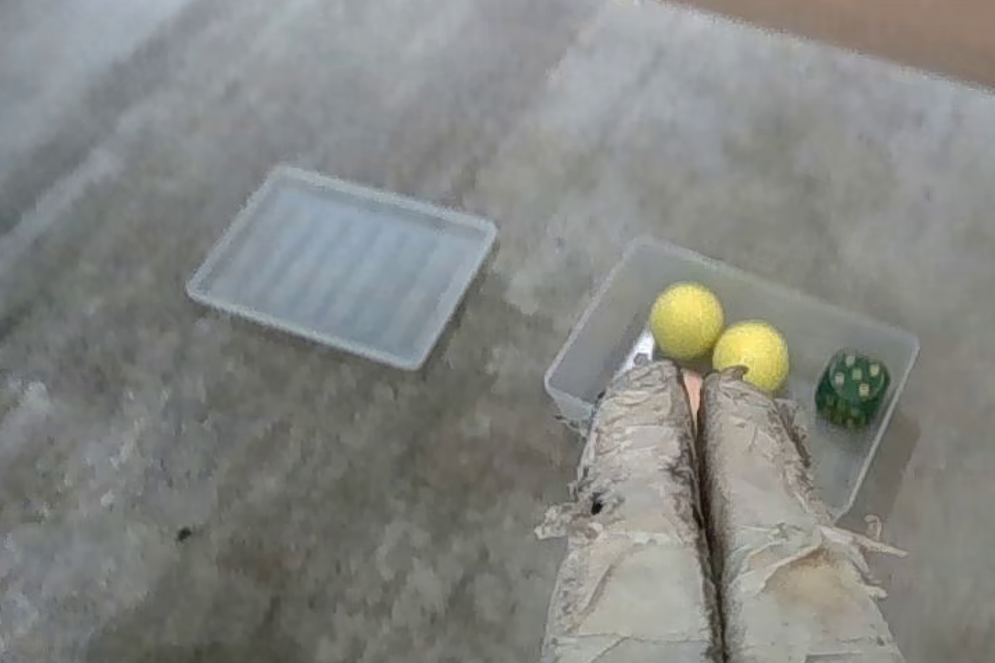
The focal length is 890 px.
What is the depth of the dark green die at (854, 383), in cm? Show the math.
Real size ≈ 6.2 cm
Endpoints: (840, 426), (864, 355)
Apparent size = √((864 - 840)² + (426 - 355)²) = 75 px
Distance from the camera = focal length · real size / apparent size = 890 · 6.2 / 75 = 73.6 cm
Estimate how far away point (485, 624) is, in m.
0.721
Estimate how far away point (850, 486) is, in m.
0.749
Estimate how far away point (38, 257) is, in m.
0.935
